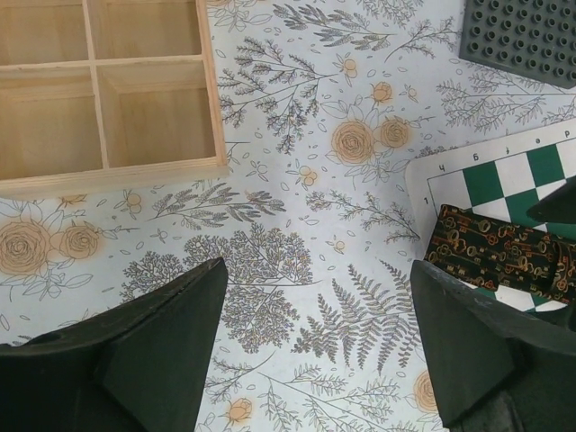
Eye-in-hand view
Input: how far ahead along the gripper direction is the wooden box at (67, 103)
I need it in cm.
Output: 18.2 centimeters
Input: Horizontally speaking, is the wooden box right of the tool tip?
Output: nope
